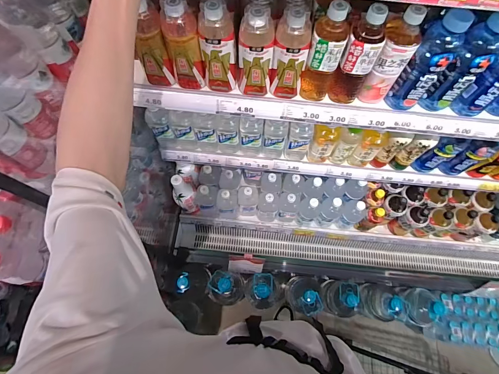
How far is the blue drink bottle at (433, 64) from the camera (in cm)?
53.6
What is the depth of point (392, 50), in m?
0.51
